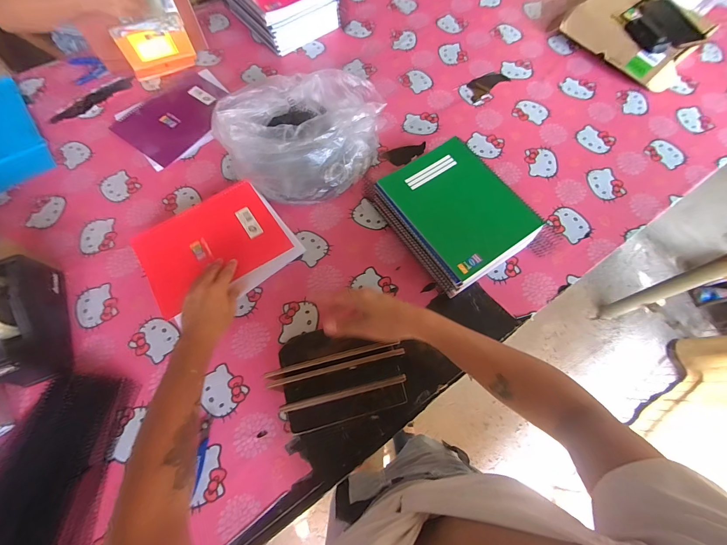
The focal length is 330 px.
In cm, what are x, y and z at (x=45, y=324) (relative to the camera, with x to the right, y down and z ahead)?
(-55.0, 9.0, 56.9)

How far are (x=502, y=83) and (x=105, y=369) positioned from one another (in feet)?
3.543

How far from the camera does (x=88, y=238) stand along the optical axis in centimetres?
68.0

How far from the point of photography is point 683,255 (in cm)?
171.5

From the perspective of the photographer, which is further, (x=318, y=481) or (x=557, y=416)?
(x=318, y=481)

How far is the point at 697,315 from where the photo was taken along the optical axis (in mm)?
1682

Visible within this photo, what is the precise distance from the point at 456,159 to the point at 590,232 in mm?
321

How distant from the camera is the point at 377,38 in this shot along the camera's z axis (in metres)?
0.924

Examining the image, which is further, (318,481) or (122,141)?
(122,141)

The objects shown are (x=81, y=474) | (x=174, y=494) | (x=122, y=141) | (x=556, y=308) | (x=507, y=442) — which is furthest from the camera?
(x=556, y=308)

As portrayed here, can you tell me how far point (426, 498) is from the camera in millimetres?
291

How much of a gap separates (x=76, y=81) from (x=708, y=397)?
2267 mm

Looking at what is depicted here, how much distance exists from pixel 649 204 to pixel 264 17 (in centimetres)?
99.6

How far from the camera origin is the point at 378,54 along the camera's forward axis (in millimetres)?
894

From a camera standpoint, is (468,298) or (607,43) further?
(607,43)

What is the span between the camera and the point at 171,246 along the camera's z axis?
61.9 cm

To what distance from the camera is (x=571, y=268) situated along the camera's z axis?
2.144ft

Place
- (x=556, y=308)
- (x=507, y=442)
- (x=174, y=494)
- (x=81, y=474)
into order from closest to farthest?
(x=174, y=494) < (x=81, y=474) < (x=507, y=442) < (x=556, y=308)

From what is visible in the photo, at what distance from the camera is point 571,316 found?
1598mm

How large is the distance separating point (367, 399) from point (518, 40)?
101.8 cm

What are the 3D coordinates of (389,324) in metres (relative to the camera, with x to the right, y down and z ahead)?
(0.032, 0.066, 0.416)

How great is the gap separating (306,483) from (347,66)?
37.39 inches

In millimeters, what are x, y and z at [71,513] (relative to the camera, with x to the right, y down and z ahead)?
(-438, 362, 494)
